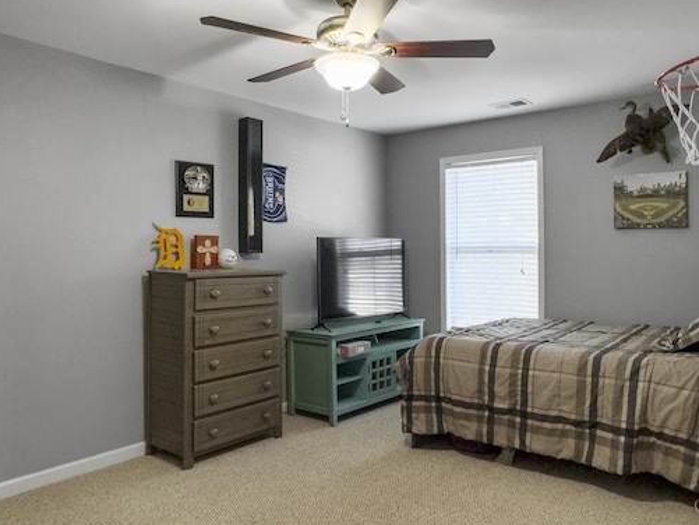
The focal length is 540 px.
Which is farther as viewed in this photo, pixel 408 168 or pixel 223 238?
pixel 408 168

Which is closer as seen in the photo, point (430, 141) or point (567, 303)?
point (567, 303)

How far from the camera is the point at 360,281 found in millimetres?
4462

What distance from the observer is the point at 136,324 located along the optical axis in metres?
3.43

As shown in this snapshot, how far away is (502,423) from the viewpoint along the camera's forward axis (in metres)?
3.02

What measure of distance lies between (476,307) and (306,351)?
65.5 inches

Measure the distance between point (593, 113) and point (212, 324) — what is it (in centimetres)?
323

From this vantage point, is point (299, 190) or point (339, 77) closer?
point (339, 77)

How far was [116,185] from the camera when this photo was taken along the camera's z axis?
3.33 meters

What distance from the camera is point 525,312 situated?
451 cm

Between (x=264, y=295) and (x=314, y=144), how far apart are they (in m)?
1.61

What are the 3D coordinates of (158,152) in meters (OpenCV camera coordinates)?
(-1.22, -0.71, 3.54)

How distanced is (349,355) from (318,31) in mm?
2376

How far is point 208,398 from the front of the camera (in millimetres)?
3268

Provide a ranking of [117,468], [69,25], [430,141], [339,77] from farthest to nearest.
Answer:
1. [430,141]
2. [117,468]
3. [69,25]
4. [339,77]

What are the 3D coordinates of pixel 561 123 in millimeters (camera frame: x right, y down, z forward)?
(1726, -1130, 4231)

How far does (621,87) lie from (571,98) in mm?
381

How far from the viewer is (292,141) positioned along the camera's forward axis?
439 centimetres

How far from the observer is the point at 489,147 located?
15.3ft

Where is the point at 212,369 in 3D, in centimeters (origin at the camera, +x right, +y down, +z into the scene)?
(-81, 64, 329)

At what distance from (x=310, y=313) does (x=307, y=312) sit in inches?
1.4

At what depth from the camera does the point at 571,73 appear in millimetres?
3345

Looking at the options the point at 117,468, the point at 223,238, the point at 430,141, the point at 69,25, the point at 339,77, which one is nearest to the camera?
the point at 339,77
